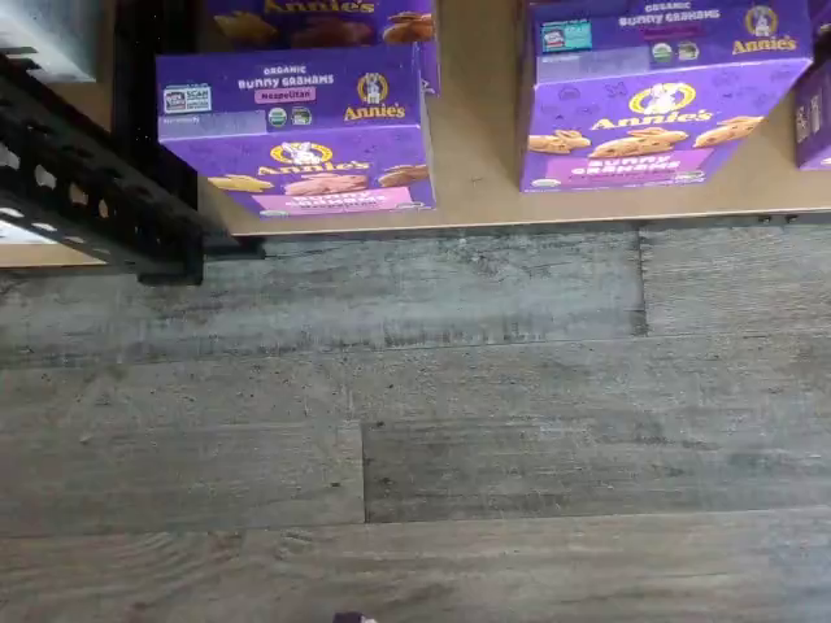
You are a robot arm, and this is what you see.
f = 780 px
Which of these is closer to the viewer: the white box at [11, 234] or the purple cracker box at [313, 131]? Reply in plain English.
the purple cracker box
